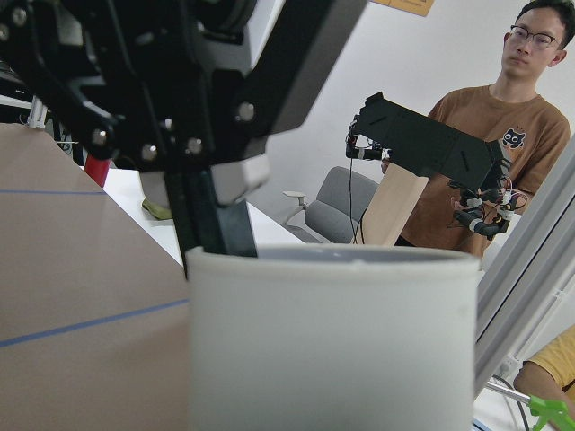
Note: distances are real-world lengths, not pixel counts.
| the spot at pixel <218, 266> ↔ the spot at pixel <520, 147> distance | 159.0 centimetres |
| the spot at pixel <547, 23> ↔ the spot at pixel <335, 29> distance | 156.9 centimetres |
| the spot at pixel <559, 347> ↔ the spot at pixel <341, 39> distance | 133.0 centimetres |
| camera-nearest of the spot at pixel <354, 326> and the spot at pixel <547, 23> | the spot at pixel <354, 326> |
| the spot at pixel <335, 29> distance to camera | 11.4 centimetres |
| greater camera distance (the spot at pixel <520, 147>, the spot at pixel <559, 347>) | the spot at pixel <520, 147> |
